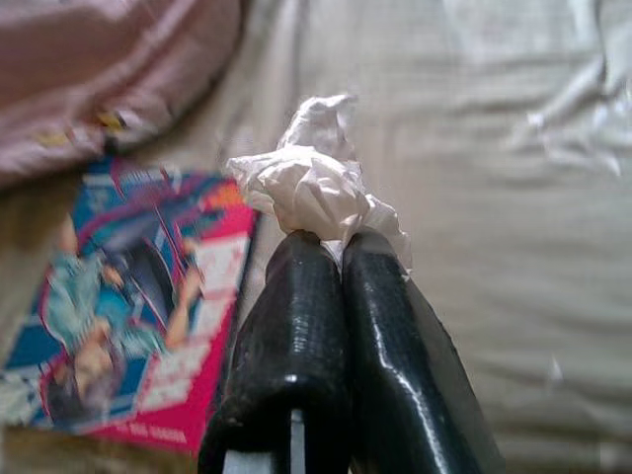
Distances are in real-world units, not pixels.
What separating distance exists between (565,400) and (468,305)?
92 mm

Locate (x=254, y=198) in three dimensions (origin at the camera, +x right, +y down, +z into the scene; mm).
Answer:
(-15, -9, 98)

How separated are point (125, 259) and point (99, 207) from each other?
52 mm

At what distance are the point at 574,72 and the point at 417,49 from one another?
0.160 m

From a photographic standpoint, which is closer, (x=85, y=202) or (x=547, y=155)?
(x=85, y=202)

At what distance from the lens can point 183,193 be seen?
0.331 m

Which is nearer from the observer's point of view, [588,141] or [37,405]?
[37,405]

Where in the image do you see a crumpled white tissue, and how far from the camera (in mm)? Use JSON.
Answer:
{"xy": [313, 182], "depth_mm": 92}

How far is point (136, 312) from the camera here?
0.291 metres

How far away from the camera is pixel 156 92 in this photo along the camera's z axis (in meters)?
0.350

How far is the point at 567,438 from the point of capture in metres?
0.281

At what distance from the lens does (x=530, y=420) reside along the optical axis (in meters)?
0.280

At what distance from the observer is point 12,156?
0.306 m

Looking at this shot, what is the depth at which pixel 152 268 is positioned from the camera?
305 millimetres

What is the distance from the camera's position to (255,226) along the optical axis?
0.324m

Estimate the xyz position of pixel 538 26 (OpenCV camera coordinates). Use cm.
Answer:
(24.1, -22.6, 42.3)

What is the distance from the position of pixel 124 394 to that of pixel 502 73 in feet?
1.442

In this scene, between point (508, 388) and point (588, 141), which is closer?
point (508, 388)
